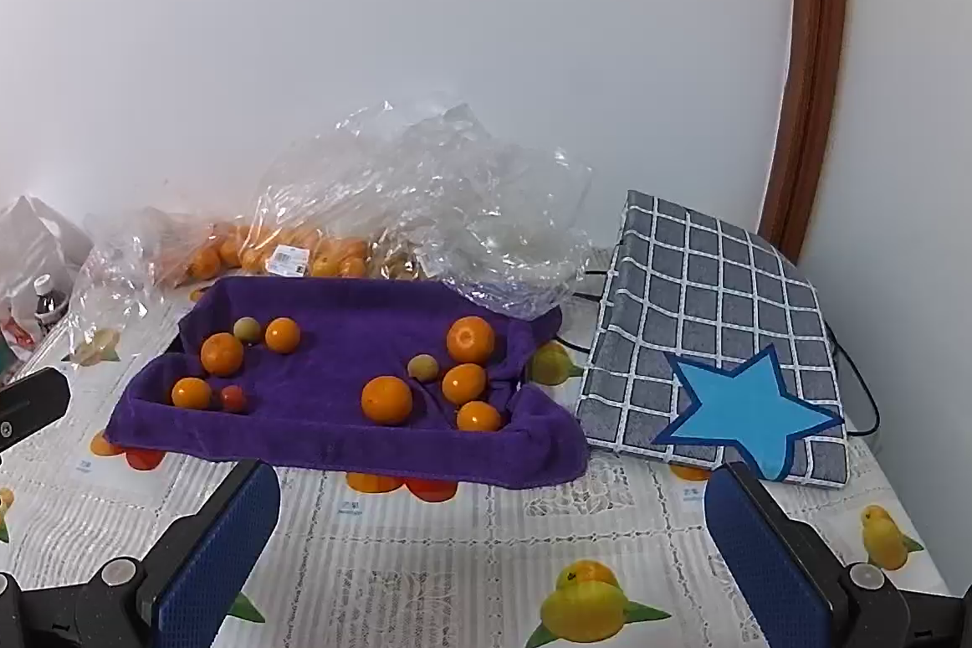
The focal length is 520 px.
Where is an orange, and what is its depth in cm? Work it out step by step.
Position in the image: (387, 398)
Opposite edges: (360, 400), (411, 400)
Span in pixels = 411 − 360 = 51 px
True span ≈ 4.0 cm
Distance = focal length × true span / span in pixels = 520 × 4.0 / 51 = 40.8 cm
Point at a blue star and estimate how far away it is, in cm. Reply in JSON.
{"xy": [740, 406], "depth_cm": 39.5}
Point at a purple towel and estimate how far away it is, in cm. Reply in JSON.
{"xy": [359, 326], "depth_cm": 50.8}
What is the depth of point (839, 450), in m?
0.343
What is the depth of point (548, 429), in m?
0.358
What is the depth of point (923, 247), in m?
0.395
